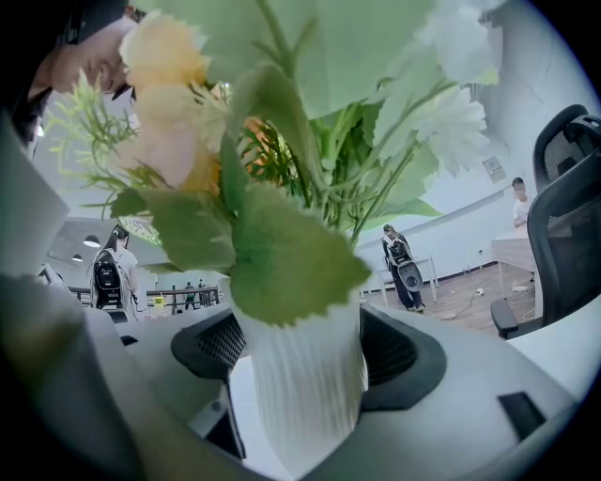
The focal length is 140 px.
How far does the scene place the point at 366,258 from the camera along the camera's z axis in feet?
12.997

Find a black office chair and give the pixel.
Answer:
(563,207)
